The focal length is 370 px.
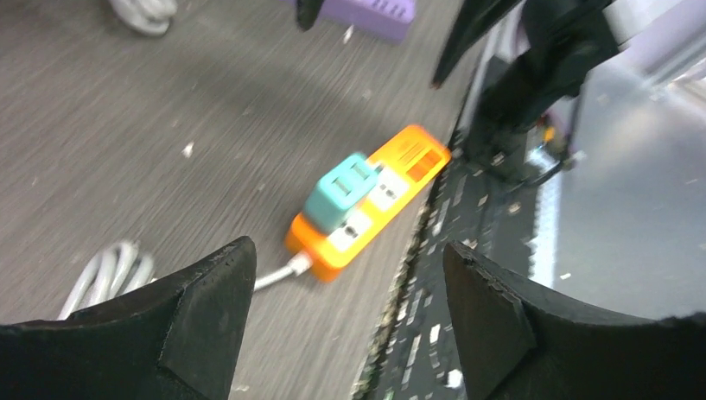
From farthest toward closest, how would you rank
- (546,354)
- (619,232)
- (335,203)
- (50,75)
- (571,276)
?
(619,232) > (571,276) > (50,75) > (335,203) > (546,354)

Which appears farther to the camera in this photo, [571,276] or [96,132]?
[571,276]

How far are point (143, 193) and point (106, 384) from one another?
23.2 centimetres

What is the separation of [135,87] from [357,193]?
213 mm

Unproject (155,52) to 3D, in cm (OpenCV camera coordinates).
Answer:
(-17.3, -12.9, 32.5)

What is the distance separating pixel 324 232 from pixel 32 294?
0.569 ft

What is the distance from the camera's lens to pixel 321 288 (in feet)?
0.89

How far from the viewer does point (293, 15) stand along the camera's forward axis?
410mm

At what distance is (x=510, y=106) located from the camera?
1.297 feet

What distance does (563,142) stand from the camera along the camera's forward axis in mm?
450

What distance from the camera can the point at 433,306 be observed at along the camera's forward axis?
0.29m

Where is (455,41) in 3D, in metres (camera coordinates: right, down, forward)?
(0.054, -0.083, 0.196)

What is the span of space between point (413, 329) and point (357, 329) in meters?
0.04

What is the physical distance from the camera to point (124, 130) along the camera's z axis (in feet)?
0.92

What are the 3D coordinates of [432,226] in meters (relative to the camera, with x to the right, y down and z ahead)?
(0.070, 0.024, 0.328)

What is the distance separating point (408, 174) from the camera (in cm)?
30.7

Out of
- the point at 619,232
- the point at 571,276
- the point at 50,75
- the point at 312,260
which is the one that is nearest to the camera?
the point at 312,260

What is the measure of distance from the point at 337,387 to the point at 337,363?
15 mm

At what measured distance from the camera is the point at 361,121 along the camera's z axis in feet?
1.19

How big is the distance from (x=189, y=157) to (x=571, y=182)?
395mm

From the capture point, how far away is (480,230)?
34.3cm

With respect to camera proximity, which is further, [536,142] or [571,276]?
[536,142]

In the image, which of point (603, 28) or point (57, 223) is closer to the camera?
point (57, 223)
